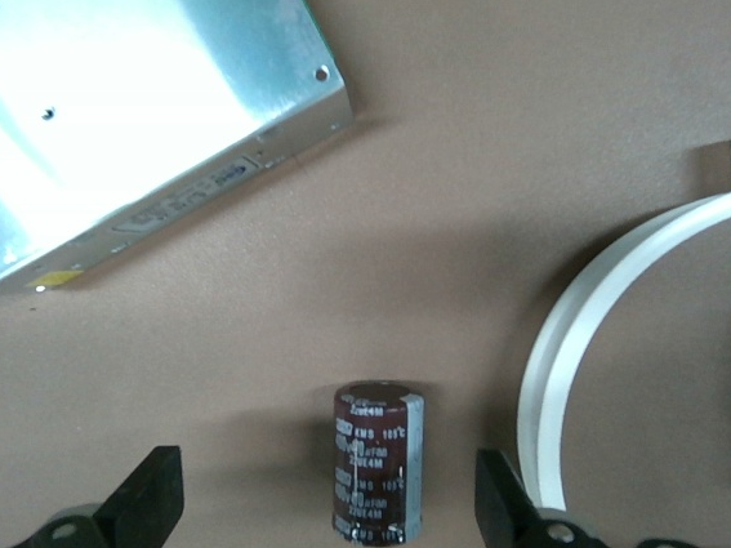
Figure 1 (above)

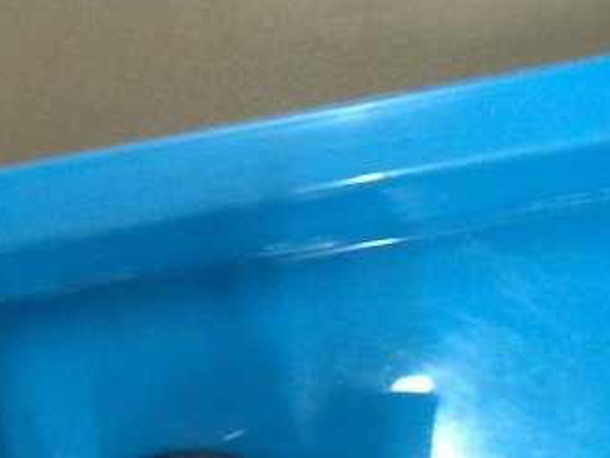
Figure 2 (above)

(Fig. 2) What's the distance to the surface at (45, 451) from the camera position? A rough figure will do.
147 mm
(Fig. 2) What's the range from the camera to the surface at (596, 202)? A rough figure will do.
149 mm
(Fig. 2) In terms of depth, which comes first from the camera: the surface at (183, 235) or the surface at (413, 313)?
the surface at (183, 235)
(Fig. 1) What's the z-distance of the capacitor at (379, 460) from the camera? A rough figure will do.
153 mm
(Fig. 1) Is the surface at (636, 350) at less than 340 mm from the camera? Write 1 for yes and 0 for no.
1
